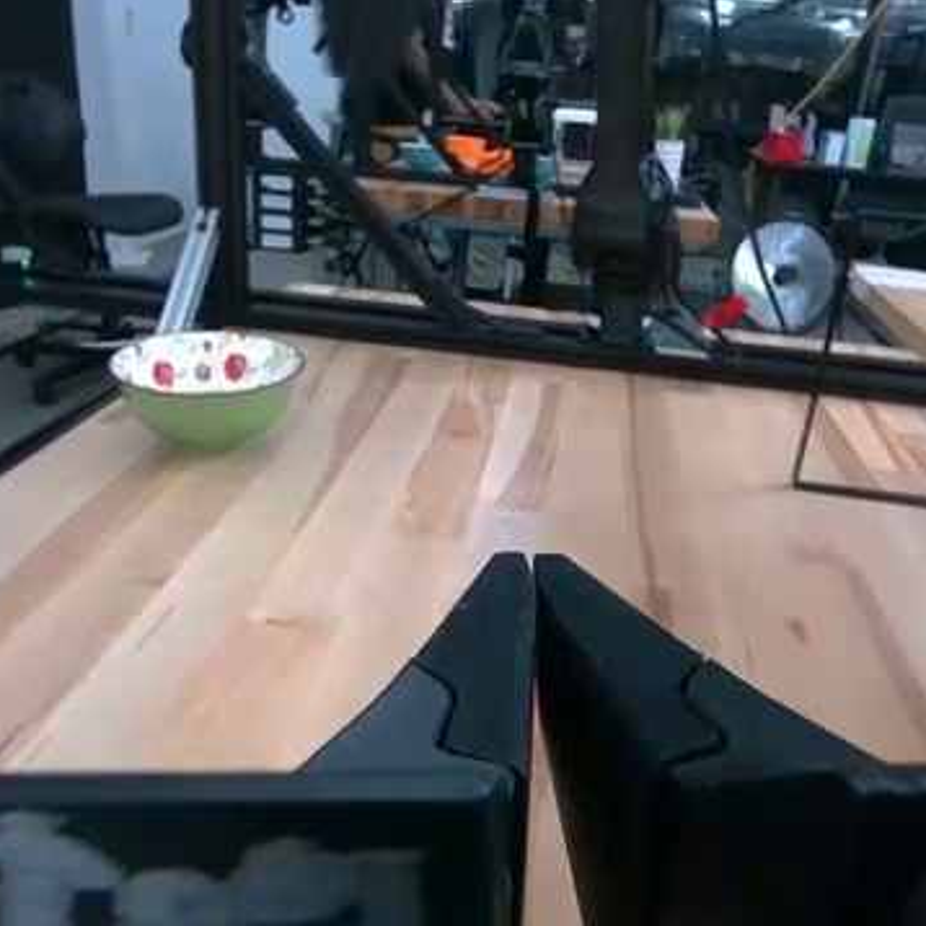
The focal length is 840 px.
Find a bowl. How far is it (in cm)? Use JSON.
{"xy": [195, 360], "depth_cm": 58.3}
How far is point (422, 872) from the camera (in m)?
0.034
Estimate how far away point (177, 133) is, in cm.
329.3
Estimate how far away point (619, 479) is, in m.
0.552
